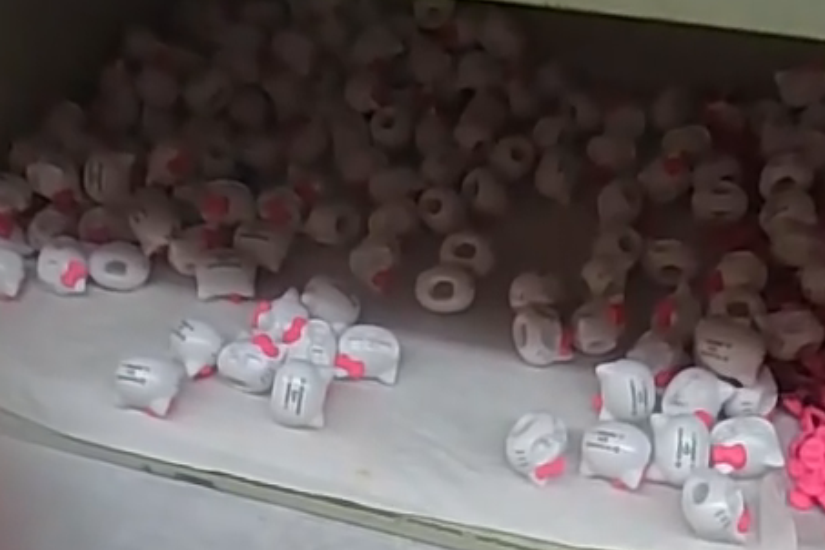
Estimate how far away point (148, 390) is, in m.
0.40
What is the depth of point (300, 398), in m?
0.39
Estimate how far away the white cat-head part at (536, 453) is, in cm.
38.7
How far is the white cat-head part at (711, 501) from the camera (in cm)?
36.1
